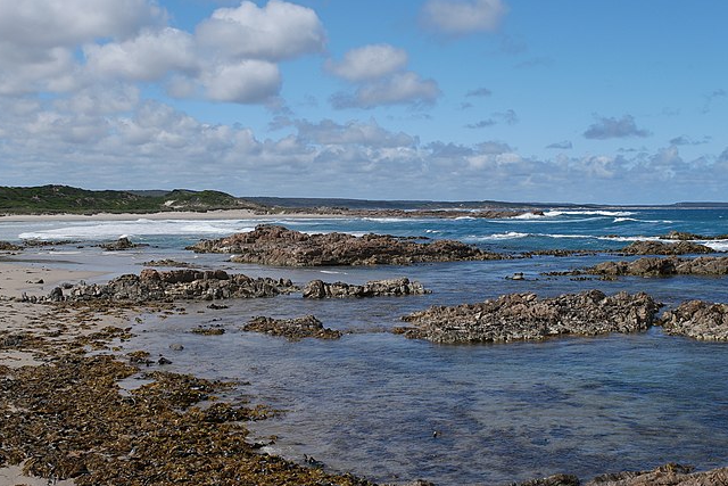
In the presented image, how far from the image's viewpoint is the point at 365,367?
22340 millimetres

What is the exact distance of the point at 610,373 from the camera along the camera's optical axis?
21.4m

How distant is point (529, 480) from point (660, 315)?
63.2 ft

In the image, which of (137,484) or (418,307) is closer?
(137,484)

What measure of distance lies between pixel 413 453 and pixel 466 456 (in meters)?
1.04

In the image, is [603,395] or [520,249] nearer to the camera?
[603,395]

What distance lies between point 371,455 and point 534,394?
20.3 feet

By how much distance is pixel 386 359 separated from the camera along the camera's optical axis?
2356 centimetres

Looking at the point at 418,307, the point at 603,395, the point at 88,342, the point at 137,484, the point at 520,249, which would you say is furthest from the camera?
the point at 520,249

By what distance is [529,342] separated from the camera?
86.6 feet

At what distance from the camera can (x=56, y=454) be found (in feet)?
46.1

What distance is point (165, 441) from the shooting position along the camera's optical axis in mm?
15090

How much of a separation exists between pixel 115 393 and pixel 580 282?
30824 millimetres

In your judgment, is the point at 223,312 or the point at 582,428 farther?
the point at 223,312

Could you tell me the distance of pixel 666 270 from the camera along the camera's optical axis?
46.2 m

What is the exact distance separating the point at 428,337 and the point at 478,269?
26.7 m

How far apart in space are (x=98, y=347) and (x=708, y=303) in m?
23.5

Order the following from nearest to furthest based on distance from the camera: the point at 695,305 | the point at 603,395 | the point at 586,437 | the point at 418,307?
the point at 586,437 → the point at 603,395 → the point at 695,305 → the point at 418,307

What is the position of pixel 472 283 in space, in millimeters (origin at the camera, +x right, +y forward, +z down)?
(6342, 43707, 2409)

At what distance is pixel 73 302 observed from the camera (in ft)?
114

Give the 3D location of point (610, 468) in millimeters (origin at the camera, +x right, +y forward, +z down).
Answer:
(4548, 13845, 4161)

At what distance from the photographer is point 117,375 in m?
20.3

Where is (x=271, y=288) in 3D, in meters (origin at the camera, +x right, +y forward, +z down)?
(-4.81, 39.33, 2.39)
